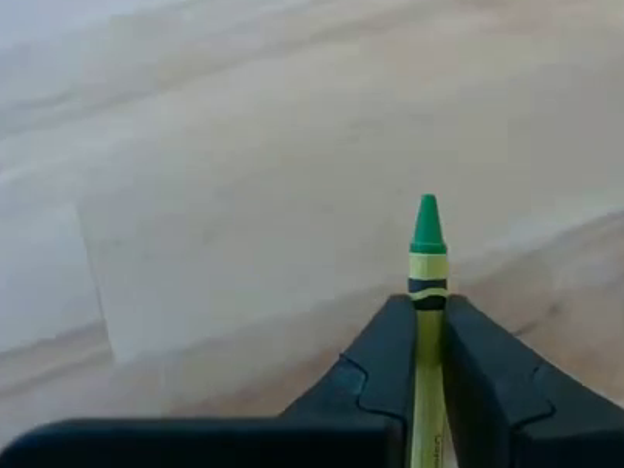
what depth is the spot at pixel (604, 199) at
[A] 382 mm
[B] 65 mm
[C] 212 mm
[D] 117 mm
D
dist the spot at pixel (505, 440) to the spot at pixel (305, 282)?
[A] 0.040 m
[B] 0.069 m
B
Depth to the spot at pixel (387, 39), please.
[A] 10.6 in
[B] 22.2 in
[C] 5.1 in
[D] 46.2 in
C
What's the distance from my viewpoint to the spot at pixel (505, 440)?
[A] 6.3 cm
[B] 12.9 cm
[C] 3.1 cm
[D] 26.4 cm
A
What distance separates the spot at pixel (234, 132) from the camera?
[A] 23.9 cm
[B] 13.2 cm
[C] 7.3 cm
B
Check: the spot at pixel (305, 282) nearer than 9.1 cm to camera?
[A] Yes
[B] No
B
